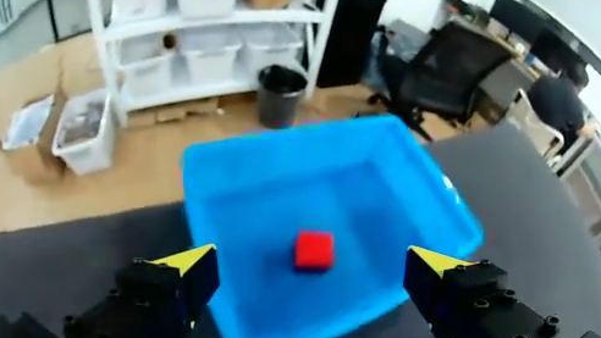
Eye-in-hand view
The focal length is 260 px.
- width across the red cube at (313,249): 3 cm
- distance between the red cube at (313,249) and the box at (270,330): 8 cm
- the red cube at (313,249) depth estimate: 20 cm
